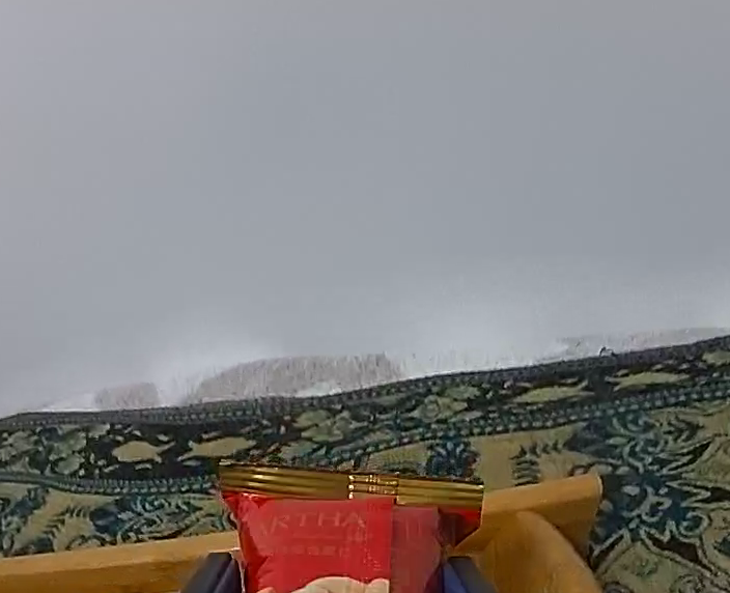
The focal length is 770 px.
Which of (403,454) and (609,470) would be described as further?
(403,454)

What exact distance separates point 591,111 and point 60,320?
37.0 cm

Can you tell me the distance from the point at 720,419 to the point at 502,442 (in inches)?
3.85

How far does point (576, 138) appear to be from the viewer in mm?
413

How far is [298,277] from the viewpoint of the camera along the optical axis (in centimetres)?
47.0

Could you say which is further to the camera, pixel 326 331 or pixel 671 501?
pixel 326 331

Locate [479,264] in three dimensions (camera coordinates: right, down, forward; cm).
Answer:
(6.7, -1.9, 44.9)

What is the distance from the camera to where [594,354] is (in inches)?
16.85

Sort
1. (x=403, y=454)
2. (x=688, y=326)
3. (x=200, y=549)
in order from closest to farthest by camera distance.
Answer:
(x=200, y=549), (x=403, y=454), (x=688, y=326)

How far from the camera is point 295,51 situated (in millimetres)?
418

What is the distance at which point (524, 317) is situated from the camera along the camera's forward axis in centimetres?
45.6

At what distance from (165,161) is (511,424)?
0.849ft

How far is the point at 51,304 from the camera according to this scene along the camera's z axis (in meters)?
0.506

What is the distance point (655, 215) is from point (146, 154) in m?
0.302

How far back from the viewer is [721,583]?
0.219 meters

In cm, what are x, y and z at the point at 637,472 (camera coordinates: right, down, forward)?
(10.9, 6.8, 28.8)

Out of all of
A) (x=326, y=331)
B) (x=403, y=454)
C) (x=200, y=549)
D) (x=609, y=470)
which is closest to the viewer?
(x=200, y=549)

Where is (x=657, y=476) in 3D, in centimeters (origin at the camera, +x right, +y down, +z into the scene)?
(11.5, 6.8, 28.1)

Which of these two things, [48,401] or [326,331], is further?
[48,401]

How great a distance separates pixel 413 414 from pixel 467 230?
0.389ft

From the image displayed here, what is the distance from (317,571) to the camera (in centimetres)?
13.0

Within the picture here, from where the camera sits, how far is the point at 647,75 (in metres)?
0.392
